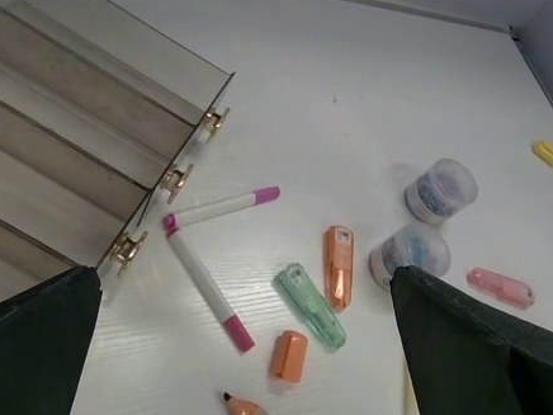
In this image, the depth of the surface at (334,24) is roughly 68.4cm.
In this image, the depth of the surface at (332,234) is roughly 49.0cm.
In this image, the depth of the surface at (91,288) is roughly 14.5cm.
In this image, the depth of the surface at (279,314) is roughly 43.3cm.
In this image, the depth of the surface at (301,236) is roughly 48.4cm.
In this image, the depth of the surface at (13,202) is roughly 38.2cm.
